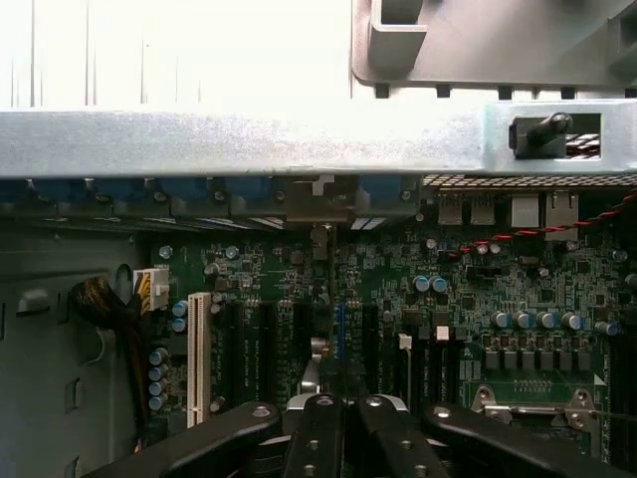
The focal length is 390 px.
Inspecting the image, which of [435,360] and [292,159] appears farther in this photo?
[435,360]

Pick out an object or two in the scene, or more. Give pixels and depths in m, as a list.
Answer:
- motherboard (479,299): 0.232 m

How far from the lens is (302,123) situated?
8.8 centimetres

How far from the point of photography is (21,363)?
0.15 meters

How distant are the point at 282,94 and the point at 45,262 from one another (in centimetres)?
17.0

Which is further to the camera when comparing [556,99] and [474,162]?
[556,99]

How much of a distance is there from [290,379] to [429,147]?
18.7cm

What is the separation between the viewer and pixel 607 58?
245mm

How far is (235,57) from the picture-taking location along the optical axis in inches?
10.29

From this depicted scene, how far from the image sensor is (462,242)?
0.762 feet

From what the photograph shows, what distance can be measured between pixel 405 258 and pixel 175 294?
142 mm

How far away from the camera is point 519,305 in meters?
0.23

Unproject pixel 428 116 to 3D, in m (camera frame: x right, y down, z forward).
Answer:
(0.025, -0.028, 0.086)

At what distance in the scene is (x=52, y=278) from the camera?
171 mm

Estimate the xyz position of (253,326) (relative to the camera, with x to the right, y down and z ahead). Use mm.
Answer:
(-39, 50, 239)

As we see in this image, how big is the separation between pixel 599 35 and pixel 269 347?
284mm

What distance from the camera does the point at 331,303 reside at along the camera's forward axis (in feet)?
0.76

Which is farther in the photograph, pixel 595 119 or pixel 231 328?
pixel 231 328
